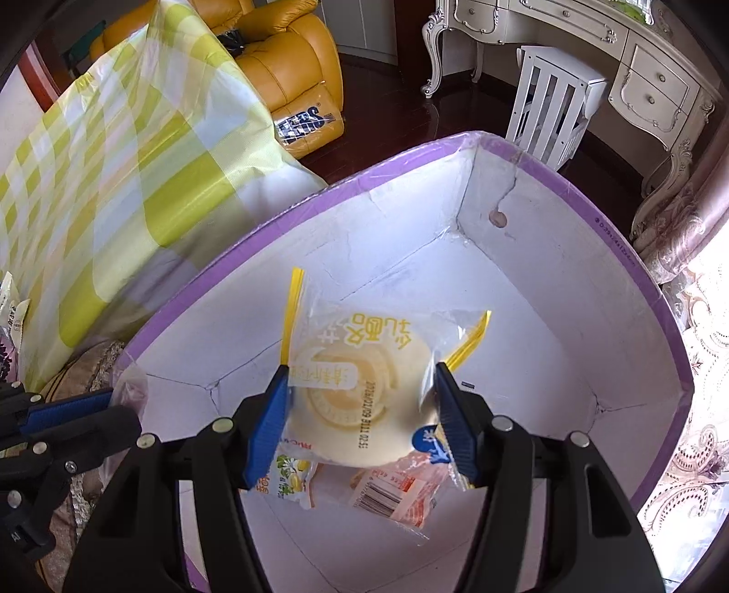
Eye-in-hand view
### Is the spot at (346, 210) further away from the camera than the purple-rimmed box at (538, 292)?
no

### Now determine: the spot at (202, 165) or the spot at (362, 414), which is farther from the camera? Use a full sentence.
In this photo, of the spot at (202, 165) and the spot at (362, 414), the more distant one is the spot at (202, 165).

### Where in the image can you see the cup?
I can't find the cup in this picture.

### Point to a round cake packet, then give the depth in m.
(360, 388), 0.10 metres

